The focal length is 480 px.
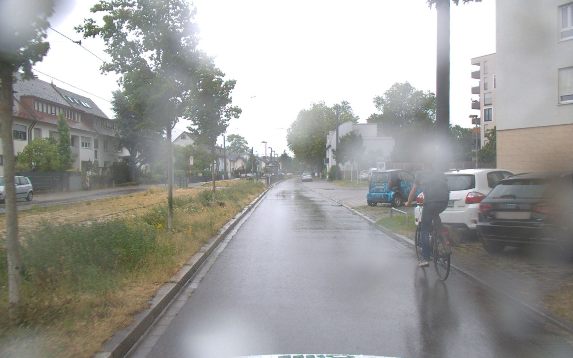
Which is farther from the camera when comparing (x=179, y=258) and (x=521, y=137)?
(x=521, y=137)

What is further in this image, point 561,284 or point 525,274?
point 525,274

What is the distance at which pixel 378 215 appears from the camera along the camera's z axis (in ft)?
55.3

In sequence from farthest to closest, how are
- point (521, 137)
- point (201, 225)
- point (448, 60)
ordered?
point (521, 137) → point (448, 60) → point (201, 225)

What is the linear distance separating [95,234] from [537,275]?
634cm

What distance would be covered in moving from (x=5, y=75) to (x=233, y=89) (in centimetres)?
1356

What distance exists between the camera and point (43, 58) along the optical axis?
4269 mm

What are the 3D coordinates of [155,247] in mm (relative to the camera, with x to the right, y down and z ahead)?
(-2245, 1131, 7962)

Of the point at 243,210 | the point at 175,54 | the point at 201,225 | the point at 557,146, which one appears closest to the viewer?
the point at 175,54

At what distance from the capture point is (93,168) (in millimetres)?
53053

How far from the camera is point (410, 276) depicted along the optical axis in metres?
7.18

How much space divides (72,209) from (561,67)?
22586mm

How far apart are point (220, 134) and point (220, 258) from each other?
32.9 ft

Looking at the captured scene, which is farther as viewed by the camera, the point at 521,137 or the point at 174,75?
the point at 521,137

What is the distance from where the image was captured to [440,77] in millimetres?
14937

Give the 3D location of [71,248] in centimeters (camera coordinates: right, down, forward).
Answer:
(-288, 90, 632)

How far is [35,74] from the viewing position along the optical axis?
434 cm

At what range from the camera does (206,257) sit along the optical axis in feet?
27.5

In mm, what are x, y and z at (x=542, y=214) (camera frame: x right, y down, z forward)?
(4096, 598, 7861)

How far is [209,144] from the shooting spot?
17.8m

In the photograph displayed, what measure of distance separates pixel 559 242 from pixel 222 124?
12.2 meters

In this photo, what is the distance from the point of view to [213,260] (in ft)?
27.5

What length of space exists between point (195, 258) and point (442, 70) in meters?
10.4
